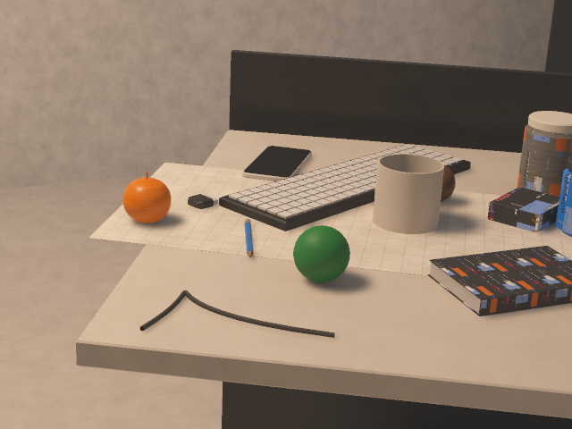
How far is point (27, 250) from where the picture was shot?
126.31 inches

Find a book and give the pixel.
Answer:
(506,279)

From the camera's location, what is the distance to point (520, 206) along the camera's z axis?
1.371 metres

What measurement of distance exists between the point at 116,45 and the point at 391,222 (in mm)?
2629

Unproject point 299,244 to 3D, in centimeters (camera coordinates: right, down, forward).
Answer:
(1.6, 3.5, 114.6)

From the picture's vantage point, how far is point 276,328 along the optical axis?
1049 mm

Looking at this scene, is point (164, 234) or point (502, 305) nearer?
point (502, 305)

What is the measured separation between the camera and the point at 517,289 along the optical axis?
1.124m

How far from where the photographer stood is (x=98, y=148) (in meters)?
3.862

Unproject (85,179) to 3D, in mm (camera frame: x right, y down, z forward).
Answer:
(-785, -138, 3880)

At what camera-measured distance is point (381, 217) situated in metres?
1.341

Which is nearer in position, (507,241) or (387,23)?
(507,241)

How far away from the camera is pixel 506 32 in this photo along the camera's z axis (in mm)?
4497

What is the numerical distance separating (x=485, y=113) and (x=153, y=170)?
2.389 meters

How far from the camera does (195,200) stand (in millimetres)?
1383

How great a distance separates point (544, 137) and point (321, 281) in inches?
19.11

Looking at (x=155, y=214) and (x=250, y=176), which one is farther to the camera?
(x=250, y=176)

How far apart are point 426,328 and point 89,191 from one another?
2855mm
